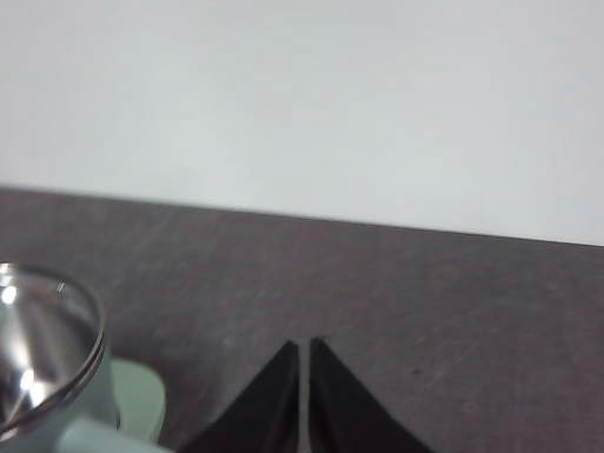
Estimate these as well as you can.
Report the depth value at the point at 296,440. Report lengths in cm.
Approximately 11.2 cm.
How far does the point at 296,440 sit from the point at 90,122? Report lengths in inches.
I get 29.0 in.
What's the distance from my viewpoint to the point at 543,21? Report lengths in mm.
About 613 mm.
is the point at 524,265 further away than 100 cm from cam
No.
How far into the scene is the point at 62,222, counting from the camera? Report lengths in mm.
It's 729 mm away.
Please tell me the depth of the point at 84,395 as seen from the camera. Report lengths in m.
Approximately 0.299 m.
